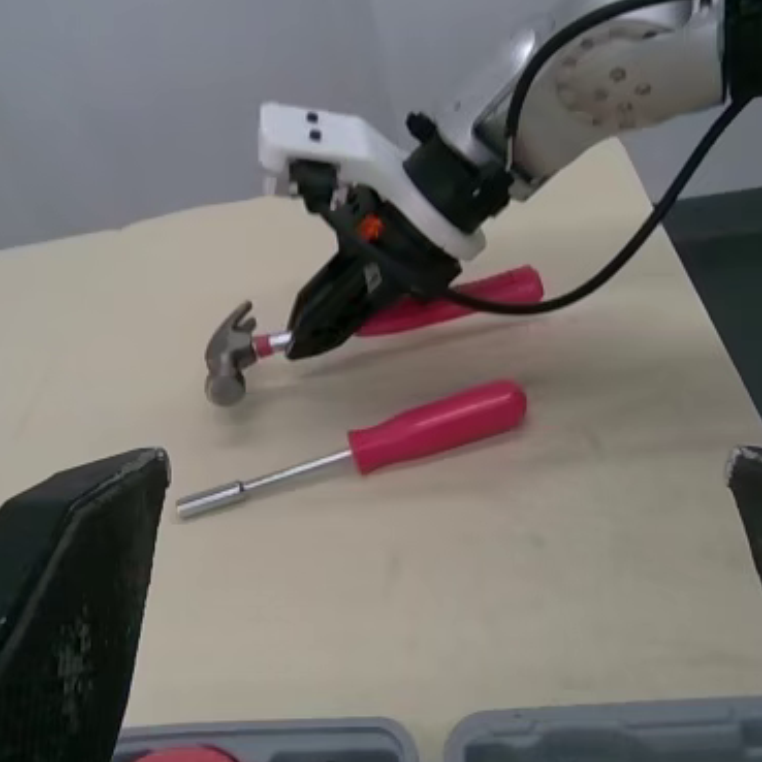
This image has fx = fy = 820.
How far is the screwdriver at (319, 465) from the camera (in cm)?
37.7
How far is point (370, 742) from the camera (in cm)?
26.6
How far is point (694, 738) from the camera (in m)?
0.245
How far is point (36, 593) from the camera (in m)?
0.064
